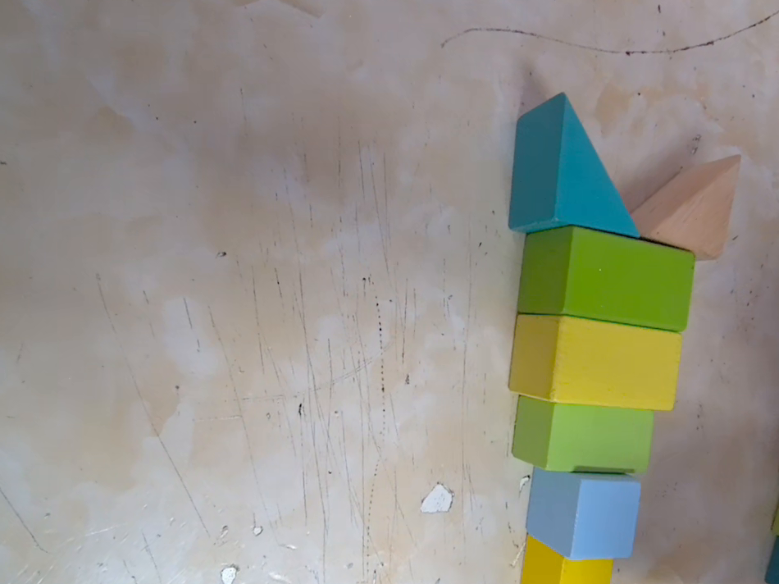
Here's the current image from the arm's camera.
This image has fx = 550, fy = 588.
Question: So how far away from us is the yellow rectangular wooden block at [598, 363] in this picture in centimeters? Digits only.
Answer: 20.4

Question: So how far away from us is the blue block at [565, 193] in this picture in centimeters? Digits only.
Answer: 19.1

Question: So how far away from us is the green block at [592, 275] in this picture in centimeters? Digits only.
Answer: 19.8

Question: How long does the green block at [592, 275] measure from end to end in centimeters? Digits only.
Answer: 6.8

Question: Give the true size of the yellow rectangular wooden block at [598, 363] along its longest axis. In centimeters, please. Digits only.
Answer: 6.6

